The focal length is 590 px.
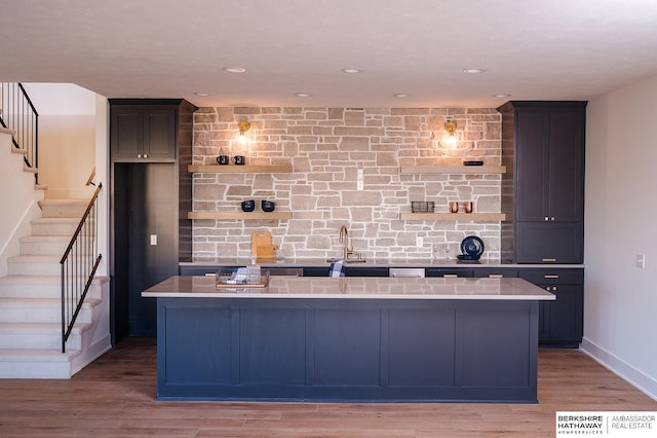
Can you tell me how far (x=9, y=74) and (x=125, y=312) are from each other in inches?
121

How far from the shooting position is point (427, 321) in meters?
4.82

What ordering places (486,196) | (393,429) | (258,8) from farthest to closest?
(486,196)
(393,429)
(258,8)

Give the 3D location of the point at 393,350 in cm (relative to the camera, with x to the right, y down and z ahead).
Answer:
(54, 108, 484)

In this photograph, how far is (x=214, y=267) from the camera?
682 centimetres

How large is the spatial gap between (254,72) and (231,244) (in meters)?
2.69

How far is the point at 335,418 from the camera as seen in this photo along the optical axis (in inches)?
176

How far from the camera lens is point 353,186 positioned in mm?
7383

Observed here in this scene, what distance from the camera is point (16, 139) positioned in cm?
790

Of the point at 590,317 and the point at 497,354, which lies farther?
the point at 590,317

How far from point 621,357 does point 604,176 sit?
1.89 meters

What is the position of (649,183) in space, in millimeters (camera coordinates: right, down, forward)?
(2933, -324, 5363)

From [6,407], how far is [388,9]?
4215 mm

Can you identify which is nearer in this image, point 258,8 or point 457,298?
point 258,8

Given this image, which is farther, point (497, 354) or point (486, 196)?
point (486, 196)

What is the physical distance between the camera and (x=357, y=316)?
4.83 m

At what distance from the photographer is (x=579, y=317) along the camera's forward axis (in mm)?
6742

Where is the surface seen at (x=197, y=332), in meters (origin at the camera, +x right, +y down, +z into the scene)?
(-1.08, 0.94, 4.86)

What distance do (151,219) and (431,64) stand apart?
159 inches

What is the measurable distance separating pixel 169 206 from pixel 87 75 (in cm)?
214

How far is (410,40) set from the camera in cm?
425

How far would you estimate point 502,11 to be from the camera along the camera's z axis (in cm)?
361

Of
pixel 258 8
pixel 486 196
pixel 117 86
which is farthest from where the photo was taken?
pixel 486 196
